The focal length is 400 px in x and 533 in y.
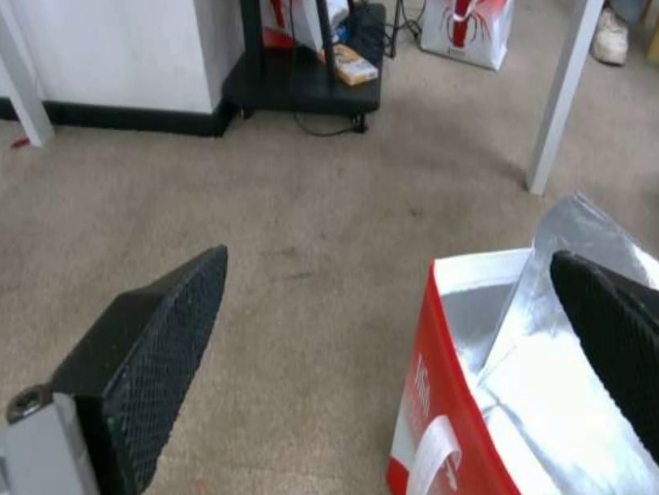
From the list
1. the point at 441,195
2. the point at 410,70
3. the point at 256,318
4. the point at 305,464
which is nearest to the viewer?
the point at 305,464

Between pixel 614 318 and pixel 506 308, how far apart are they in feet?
0.835

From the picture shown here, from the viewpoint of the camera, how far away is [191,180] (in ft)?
2.997

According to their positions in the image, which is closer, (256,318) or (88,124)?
(256,318)

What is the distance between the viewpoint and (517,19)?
5.417ft

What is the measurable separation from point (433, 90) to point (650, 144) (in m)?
0.614

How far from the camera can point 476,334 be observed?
342 millimetres

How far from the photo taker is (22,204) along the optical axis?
2.827ft

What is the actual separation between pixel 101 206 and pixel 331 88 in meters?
0.572

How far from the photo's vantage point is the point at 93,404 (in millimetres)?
68

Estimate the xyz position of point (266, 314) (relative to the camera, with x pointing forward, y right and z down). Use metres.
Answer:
(0.675, -0.104, 0.085)

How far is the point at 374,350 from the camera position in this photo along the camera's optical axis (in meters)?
0.629

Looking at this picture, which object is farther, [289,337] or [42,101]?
[42,101]

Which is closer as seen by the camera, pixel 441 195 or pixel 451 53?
pixel 441 195

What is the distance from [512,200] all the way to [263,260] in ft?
1.846

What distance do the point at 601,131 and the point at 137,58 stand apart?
1.238 meters

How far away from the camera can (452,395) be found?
26.2cm

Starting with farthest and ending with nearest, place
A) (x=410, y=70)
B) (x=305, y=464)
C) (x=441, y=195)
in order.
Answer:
(x=410, y=70)
(x=441, y=195)
(x=305, y=464)

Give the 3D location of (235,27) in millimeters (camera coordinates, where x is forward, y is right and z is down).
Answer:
(1108, -259, -459)

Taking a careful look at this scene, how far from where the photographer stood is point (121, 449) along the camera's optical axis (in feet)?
0.235

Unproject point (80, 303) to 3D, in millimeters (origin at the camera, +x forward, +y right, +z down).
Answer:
(694, -421, 71)

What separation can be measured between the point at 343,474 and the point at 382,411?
3.63 inches

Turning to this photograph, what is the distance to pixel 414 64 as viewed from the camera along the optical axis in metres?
1.333
